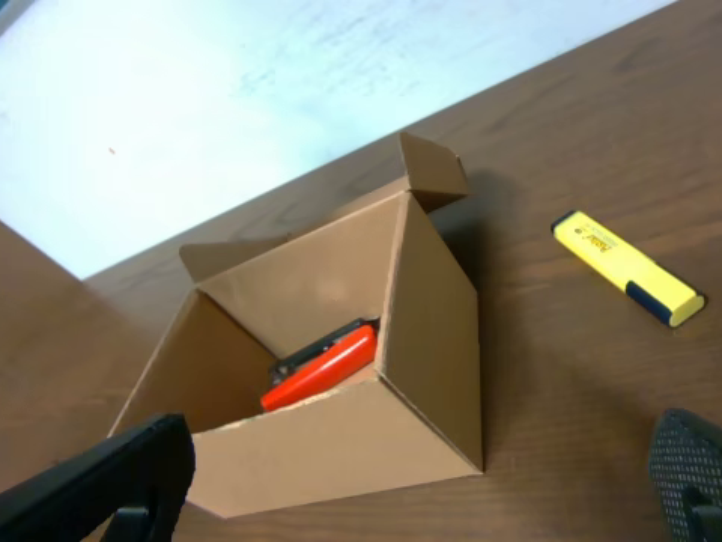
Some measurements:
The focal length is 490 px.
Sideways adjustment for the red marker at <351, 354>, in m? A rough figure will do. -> Left: 0.05 m.
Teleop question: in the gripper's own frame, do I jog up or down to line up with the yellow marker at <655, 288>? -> Down.
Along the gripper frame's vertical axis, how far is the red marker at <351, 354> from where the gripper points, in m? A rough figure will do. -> Down: 0.13 m.
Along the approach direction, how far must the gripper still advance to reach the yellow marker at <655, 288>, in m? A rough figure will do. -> 0.16 m.
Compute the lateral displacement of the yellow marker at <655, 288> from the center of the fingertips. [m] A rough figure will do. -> Right: 0.13 m.
